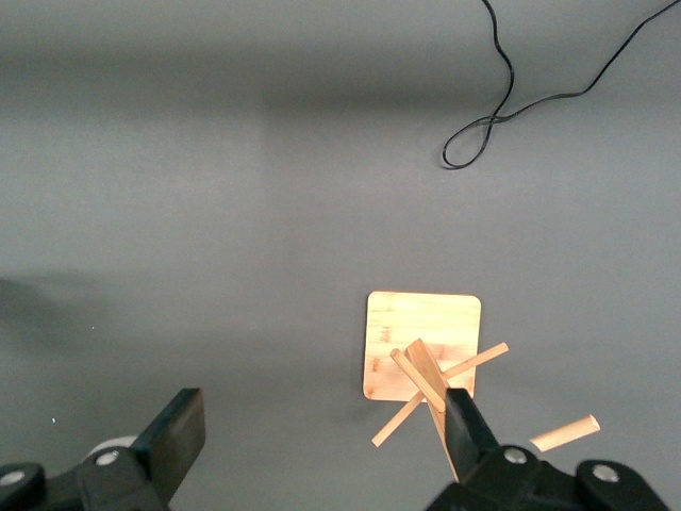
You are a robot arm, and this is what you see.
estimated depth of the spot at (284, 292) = 60 cm.
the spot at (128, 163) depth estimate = 59 cm.
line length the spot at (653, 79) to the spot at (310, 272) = 55 cm.
